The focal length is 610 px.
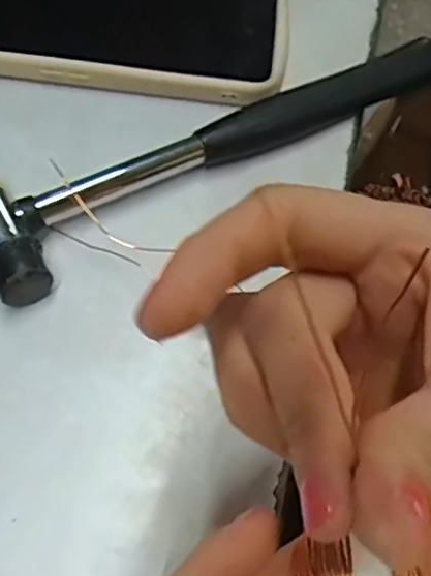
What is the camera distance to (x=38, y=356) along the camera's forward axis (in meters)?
0.235

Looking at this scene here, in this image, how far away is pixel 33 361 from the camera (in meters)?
0.234

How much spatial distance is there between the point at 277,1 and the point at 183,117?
3.40 inches

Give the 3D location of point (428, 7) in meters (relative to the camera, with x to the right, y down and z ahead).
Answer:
(0.453, -0.596, 1.363)

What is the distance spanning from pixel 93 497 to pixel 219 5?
0.245 m

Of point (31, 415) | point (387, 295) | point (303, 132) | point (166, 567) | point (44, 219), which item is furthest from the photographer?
point (303, 132)

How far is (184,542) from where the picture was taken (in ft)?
0.658

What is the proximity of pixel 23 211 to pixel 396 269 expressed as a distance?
0.155m

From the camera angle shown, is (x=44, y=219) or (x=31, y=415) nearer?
(x=31, y=415)

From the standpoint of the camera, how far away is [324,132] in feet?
0.955

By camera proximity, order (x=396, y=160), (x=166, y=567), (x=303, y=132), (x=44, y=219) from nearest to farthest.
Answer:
1. (x=166, y=567)
2. (x=44, y=219)
3. (x=303, y=132)
4. (x=396, y=160)

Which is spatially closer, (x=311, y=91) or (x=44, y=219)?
(x=44, y=219)

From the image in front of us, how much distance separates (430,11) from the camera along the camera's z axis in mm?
1365

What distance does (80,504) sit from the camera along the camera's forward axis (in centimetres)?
20.8

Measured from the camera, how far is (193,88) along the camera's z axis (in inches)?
11.46

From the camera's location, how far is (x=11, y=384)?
0.229 meters

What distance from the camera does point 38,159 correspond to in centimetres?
27.4

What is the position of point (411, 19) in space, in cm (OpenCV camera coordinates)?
(41.8, -57.2, 136.0)

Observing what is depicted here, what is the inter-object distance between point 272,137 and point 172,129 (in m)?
0.047

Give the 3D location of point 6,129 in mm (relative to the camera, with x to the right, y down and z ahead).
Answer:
(-96, -72, 280)

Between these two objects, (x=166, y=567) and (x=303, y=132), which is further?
(x=303, y=132)
